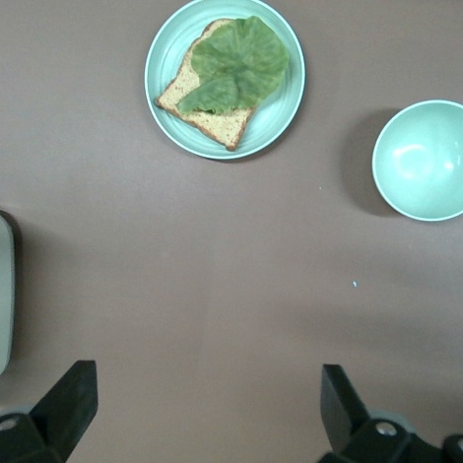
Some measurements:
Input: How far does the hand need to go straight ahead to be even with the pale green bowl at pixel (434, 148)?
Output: approximately 315 millimeters
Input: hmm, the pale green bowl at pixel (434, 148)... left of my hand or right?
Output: right
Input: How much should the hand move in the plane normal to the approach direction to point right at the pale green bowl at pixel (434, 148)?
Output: right: 256 millimeters; up: 149 millimeters
